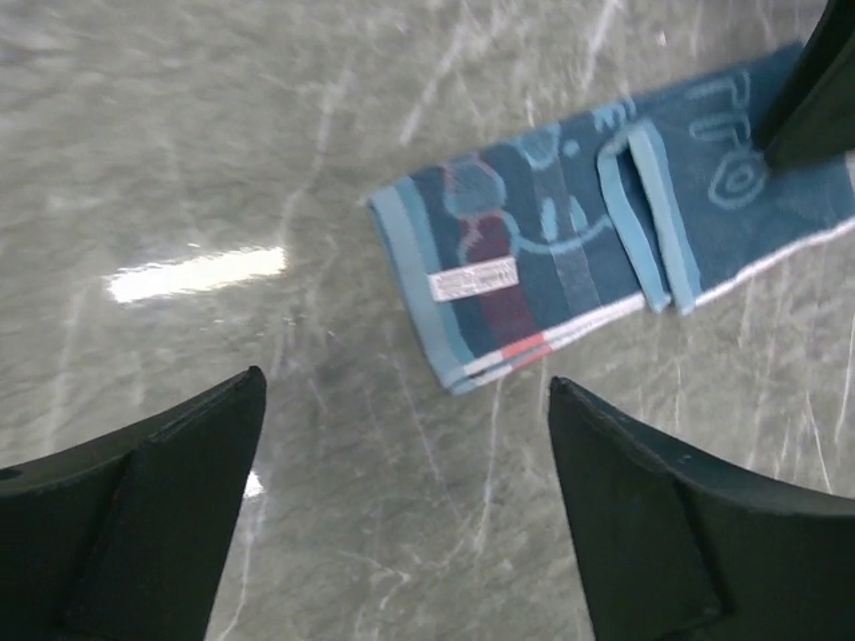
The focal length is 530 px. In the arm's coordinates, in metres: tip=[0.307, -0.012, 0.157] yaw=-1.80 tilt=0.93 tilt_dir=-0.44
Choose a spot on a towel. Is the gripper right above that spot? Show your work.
Towel: pixel (535, 254)
Where the gripper would land: (343, 360)
Gap right in the image ≈ 0.111 m
Gap up in the image ≈ 0.064 m
Image right, in the arm's axes = (cos(yaw), sin(yaw)) = (cos(-1.80), sin(-1.80)) = (-0.227, -0.974)
Image up, in the arm's axes = (-sin(yaw), cos(yaw)) = (0.974, -0.227)
Move = gap right × image right + gap up × image up = 0.111 × (-0.227, -0.974) + 0.064 × (0.974, -0.227) = (0.037, -0.123) m
New position = tip + move = (0.307, -0.012) + (0.037, -0.123) = (0.344, -0.135) m
Distance to move = √(0.037² + (-0.123)²) = 0.128 m
Lined up (within 0.02 m)? 0.128 ≥ 0.02, so no
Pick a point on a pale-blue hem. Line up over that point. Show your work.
Pale-blue hem: pixel (663, 206)
Where the gripper would land: (343, 360)
Gap right in the image ≈ 0.190 m
Gap up in the image ≈ 0.096 m
Image right, in the arm's axes = (cos(yaw), sin(yaw)) = (cos(-1.80), sin(-1.80)) = (-0.227, -0.974)
Image up, in the arm's axes = (-sin(yaw), cos(yaw)) = (0.974, -0.227)
Move = gap right × image right + gap up × image up = 0.190 × (-0.227, -0.974) + 0.096 × (0.974, -0.227) = (0.050, -0.207) m
New position = tip + move = (0.307, -0.012) + (0.050, -0.207) = (0.357, -0.219) m
Distance to move = √(0.050² + (-0.207)²) = 0.213 m
Lined up to begin with (within 0.02 m)? 0.213 ≥ 0.02, so no
